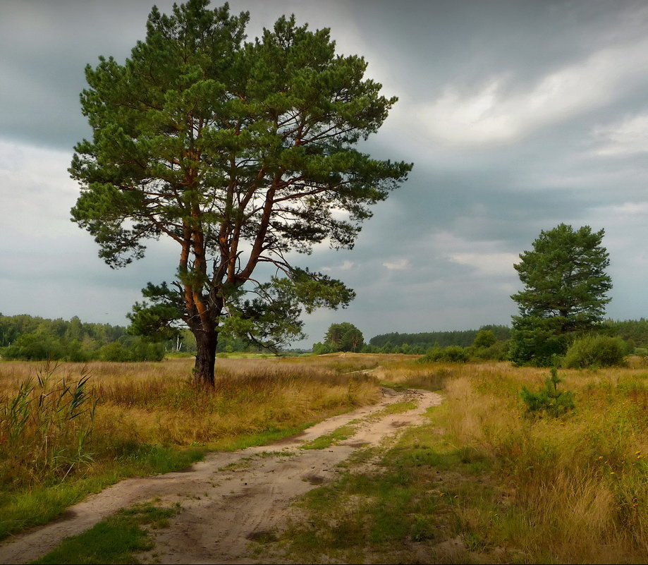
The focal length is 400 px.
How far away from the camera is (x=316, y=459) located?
859cm

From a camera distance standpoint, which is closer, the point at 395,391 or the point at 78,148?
the point at 78,148

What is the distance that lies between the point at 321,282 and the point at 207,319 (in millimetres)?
4843

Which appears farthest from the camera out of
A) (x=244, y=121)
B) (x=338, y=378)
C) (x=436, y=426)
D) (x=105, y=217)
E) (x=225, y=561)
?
(x=338, y=378)

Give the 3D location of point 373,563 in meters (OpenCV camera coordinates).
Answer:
(0.51, 2.91, 4.09)

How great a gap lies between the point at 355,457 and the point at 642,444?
218 inches

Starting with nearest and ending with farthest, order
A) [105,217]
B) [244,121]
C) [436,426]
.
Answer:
1. [436,426]
2. [105,217]
3. [244,121]

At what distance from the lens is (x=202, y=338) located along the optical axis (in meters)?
16.0

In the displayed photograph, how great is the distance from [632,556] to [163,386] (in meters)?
14.2

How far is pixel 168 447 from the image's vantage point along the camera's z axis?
900 cm

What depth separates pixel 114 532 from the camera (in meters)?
4.63

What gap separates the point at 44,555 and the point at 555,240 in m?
43.6

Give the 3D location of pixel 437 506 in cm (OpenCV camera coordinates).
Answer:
(161, 317, 562)

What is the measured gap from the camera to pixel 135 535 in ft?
15.0

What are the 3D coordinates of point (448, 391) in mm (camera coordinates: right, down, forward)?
(5952, 5212, 18875)

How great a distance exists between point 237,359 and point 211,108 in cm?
4819

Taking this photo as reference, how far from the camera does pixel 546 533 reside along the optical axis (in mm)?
4406

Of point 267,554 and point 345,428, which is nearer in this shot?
point 267,554

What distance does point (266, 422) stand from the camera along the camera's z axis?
39.2 ft

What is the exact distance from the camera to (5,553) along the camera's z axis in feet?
13.7

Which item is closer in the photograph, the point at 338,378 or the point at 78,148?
the point at 78,148

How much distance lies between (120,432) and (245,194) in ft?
35.8

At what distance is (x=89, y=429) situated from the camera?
26.0 ft
